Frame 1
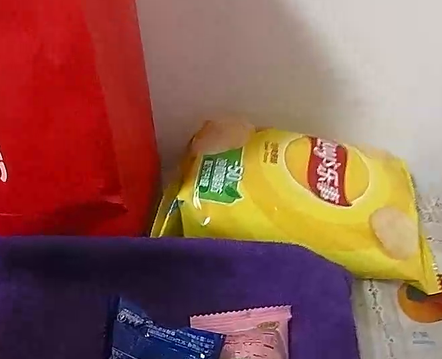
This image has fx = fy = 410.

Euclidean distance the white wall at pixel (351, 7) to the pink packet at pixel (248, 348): 24.7 centimeters.
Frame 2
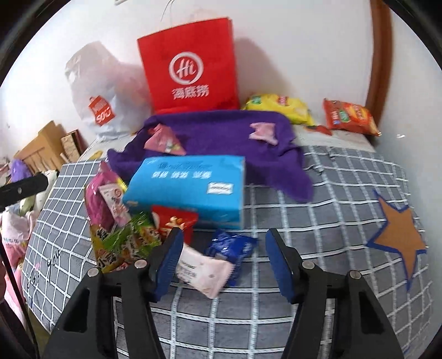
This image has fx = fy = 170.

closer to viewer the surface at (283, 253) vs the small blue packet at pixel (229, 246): The surface at (283, 253).
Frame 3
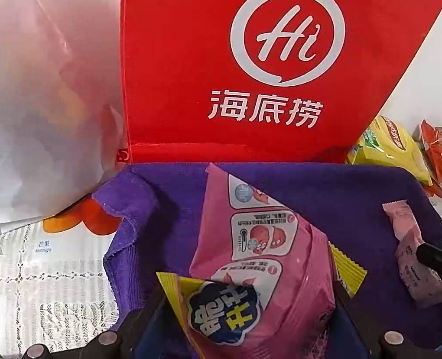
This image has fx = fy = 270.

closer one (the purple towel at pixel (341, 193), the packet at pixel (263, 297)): The packet.
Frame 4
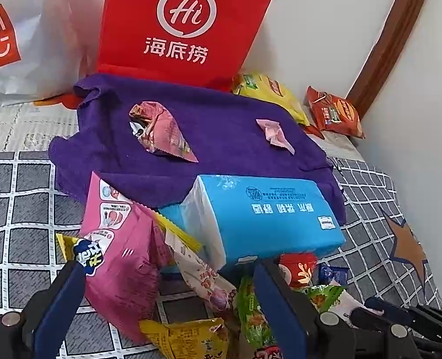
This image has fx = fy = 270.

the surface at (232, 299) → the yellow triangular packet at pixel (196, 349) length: 5.7 centimeters.
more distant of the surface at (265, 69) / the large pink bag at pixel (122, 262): The surface at (265, 69).
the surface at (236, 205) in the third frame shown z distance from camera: 10.6 centimeters.
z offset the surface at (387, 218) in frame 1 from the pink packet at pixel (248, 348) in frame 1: 6.7 centimeters.
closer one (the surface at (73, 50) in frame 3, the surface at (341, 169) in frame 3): The surface at (73, 50) in frame 3.
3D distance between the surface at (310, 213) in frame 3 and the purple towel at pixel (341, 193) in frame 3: 4.9 centimeters.
